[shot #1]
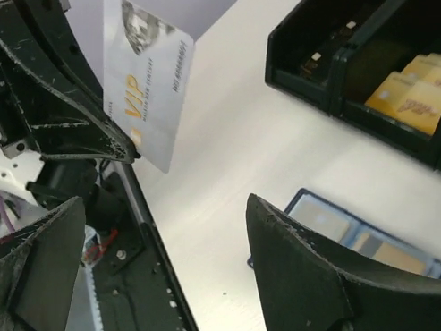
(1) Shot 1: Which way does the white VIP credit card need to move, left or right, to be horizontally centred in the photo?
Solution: right
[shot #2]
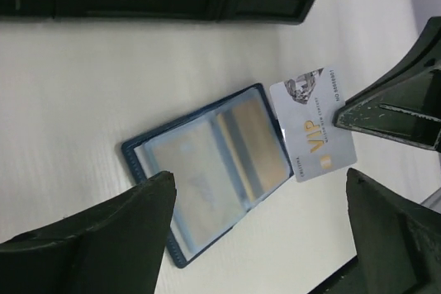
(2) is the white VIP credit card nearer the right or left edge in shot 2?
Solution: right
